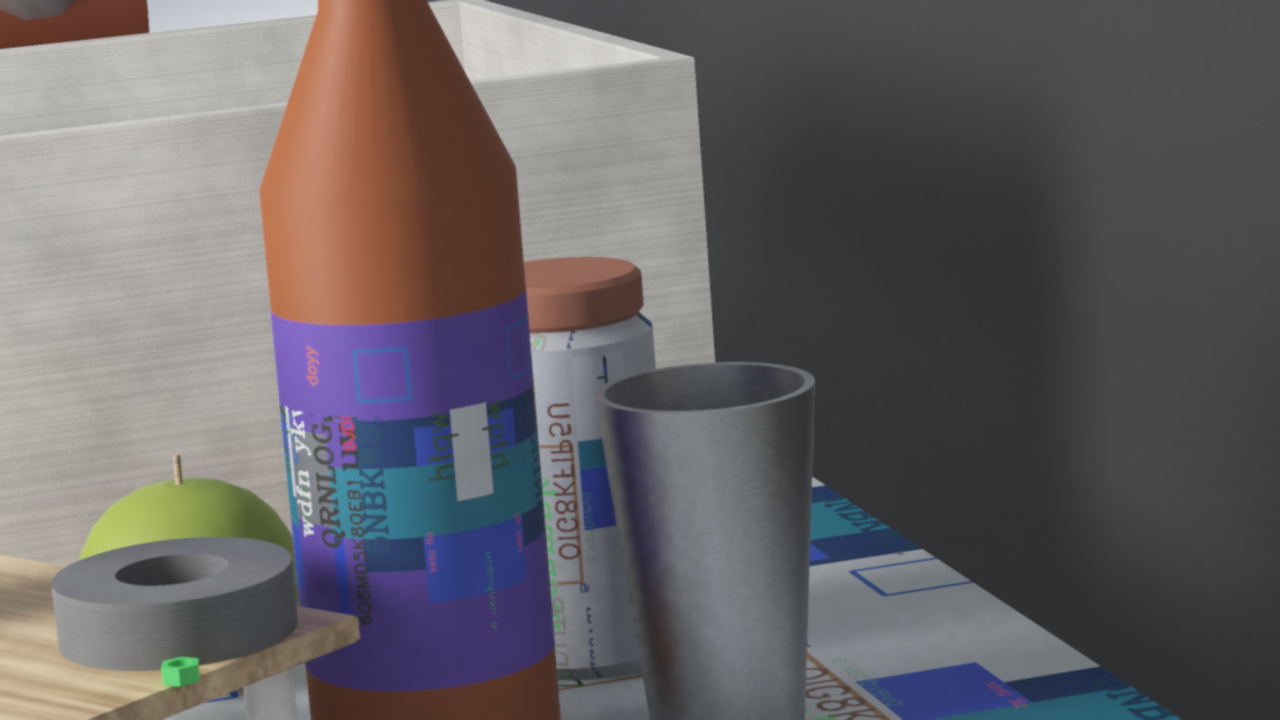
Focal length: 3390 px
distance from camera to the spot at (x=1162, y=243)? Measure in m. 1.38 metres
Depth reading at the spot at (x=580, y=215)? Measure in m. 1.33 metres
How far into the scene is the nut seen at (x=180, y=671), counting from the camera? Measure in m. 0.91 metres
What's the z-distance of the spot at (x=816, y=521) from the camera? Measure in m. 1.30 metres
